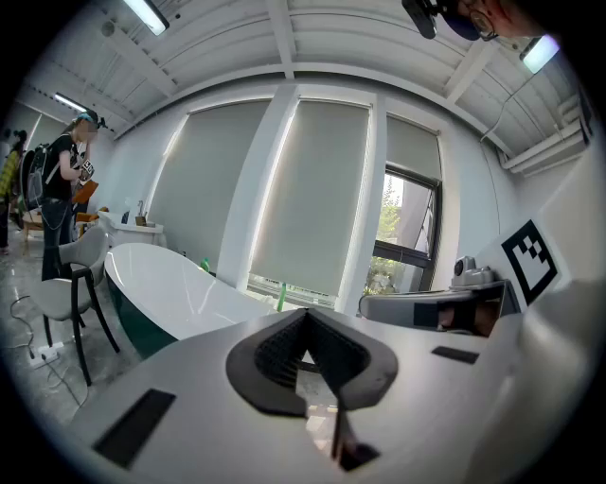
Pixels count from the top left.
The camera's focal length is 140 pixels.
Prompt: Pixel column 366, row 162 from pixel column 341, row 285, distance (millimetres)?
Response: That's roughly 1042 millimetres.

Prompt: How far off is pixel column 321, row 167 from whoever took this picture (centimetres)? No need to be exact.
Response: About 112 centimetres.

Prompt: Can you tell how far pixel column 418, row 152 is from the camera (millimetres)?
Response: Pixel column 418, row 152 sits about 1073 millimetres away.

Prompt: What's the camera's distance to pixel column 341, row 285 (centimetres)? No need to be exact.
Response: About 106 centimetres from the camera.

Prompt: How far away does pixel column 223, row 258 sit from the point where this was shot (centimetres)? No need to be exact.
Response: About 100 centimetres from the camera.

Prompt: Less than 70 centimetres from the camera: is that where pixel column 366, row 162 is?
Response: No

